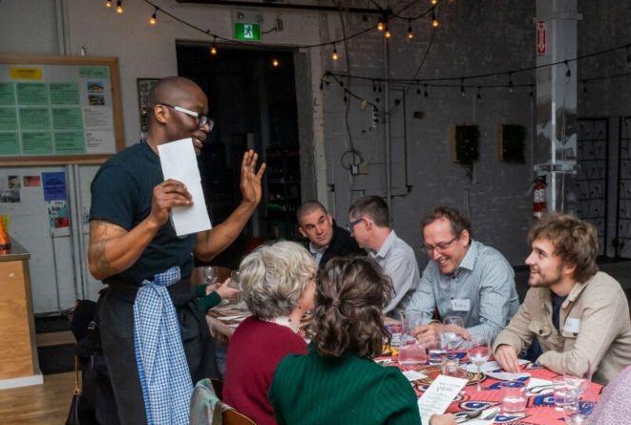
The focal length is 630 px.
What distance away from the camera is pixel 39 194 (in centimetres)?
643

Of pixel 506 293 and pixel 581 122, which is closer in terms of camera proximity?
pixel 506 293

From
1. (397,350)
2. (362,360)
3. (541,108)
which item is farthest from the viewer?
(541,108)

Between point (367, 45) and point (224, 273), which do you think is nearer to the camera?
point (224, 273)

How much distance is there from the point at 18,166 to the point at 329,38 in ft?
12.3

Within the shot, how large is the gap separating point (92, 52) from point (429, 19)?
4.26 metres

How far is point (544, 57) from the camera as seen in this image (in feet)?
19.7

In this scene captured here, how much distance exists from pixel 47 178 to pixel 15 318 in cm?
201

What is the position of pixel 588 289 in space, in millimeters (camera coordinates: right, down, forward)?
(1099, 311, 2535)

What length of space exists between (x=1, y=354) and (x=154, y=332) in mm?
3205

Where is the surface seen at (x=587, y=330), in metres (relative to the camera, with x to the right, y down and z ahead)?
(1.06, 0.46, 2.44)

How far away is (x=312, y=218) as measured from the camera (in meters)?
4.30

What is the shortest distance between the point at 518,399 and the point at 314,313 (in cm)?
73

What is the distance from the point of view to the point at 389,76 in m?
7.88

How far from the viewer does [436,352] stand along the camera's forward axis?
8.45 feet

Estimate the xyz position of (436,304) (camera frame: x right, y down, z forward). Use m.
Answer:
(0.67, 0.51, 3.50)

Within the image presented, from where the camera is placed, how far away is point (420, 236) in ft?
26.7

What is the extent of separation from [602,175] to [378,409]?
942cm

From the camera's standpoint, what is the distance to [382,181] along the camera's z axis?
7930mm

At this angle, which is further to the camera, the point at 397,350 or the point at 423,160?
the point at 423,160

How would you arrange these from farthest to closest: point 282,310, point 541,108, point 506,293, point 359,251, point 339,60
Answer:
point 339,60 → point 541,108 → point 359,251 → point 506,293 → point 282,310

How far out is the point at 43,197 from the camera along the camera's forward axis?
6.45 meters

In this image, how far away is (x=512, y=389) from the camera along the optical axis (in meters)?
2.01
